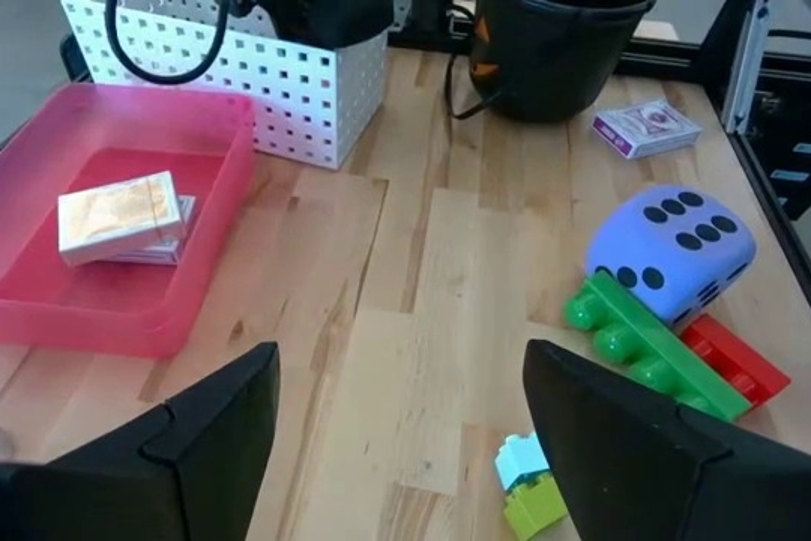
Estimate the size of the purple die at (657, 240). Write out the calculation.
Physical span: about 9.2 cm
Edge pixels: (622, 205), (714, 297)
Apparent span = sqrt((714 - 622)^2 + (297 - 205)^2) = 130 px
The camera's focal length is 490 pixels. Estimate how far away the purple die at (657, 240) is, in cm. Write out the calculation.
Distance = focal length * physical span / apparent span = 490 * 9.2 / 130 = 34.7 cm
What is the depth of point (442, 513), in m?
0.29
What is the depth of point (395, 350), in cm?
35.8
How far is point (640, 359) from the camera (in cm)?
34.4
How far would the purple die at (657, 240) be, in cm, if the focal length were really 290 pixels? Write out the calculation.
Distance = focal length * physical span / apparent span = 290 * 9.2 / 130 = 20.5 cm
